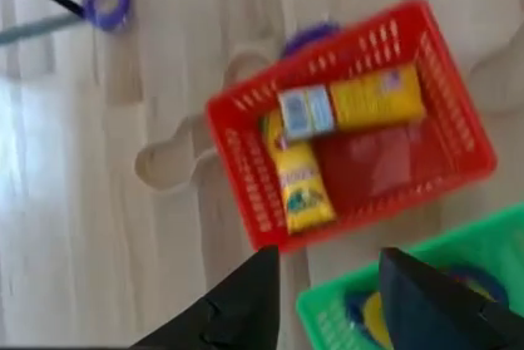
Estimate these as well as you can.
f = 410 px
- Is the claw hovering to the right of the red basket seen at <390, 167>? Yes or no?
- No
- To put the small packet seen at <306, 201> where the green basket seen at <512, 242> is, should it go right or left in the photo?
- Right
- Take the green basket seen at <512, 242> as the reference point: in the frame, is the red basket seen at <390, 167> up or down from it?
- Up
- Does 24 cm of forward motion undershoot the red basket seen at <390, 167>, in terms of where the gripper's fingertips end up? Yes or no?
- No
